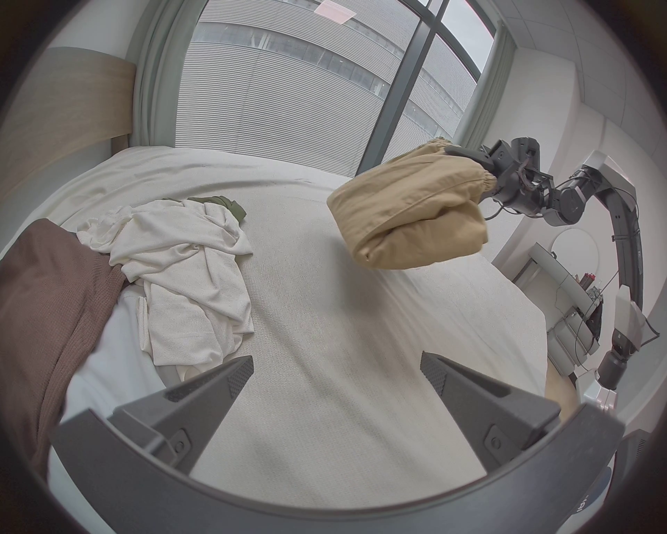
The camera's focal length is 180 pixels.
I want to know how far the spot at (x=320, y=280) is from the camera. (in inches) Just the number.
10.5

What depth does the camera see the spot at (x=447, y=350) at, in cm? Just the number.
23.6

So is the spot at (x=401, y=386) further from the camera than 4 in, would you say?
yep

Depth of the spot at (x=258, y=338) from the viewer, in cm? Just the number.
17.1

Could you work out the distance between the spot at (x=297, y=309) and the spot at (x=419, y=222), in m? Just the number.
0.169

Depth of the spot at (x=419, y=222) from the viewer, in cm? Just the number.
17.0

